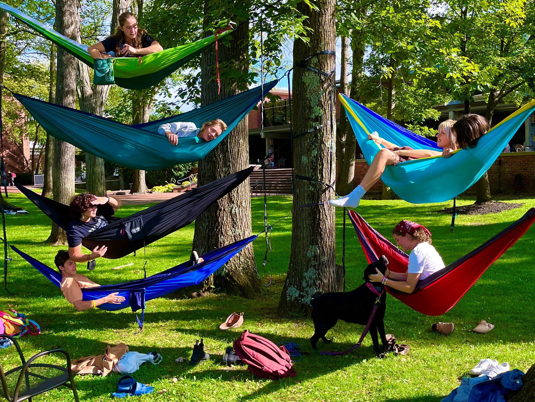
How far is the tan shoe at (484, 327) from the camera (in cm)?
467.2
